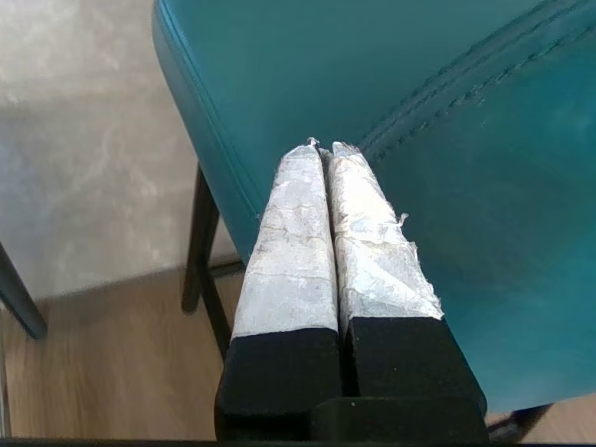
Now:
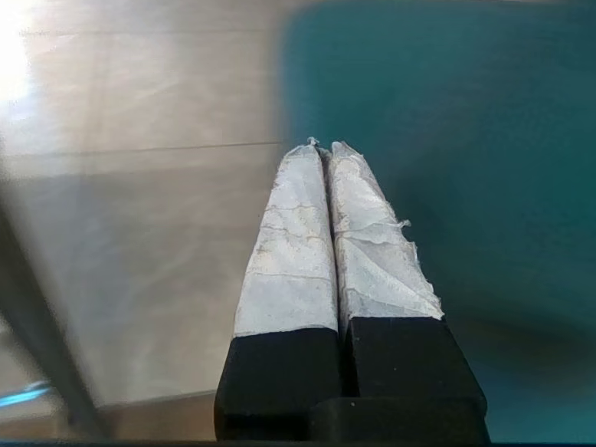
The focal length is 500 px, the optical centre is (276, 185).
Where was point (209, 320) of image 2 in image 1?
[126, 222]
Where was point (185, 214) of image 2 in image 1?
[94, 134]
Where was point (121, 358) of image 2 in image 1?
[46, 260]
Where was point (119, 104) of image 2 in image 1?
[15, 39]
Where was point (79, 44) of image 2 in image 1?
out of view
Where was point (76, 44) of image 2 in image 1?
out of view
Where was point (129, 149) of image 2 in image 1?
[31, 80]
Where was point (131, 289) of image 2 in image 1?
[48, 203]
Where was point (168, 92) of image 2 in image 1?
[64, 24]
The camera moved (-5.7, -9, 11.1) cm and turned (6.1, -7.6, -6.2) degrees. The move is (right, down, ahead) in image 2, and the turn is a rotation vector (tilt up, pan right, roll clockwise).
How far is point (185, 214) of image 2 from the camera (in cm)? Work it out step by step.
In image 1: (94, 134)
Lens distortion: small
Without the rotation = (94, 134) rotated by (-6.1, 7.6, 6.2) degrees = (170, 173)
Disparity in y = 173 − 214 = -41 px
Pixels from centre = 173 − 185 = -12 px
Depth = (focal length × move down − pixels from centre × move ahead) / disparity = (500 × (-9) − (-12) × 11.1) / (-41) = (-4500 − (-133.2)) / (-41) = -4366.8 / (-41) = 106.5 cm
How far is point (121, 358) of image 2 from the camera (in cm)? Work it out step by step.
In image 1: (46, 260)
Lens distortion: small
Without the rotation = (46, 260) rotated by (-6.1, 7.6, 6.2) degrees = (109, 289)
Disparity in y = 289 − 358 = -69 px
Pixels from centre = 289 − 185 = 104 px
Depth = (focal length × move down − pixels from centre × move ahead) / disparity = (500 × (-9) − 104 × 11.1) / (-69) = (-4500 − 1154.4) / (-69) = -5654.4 / (-69) = 81.9 cm
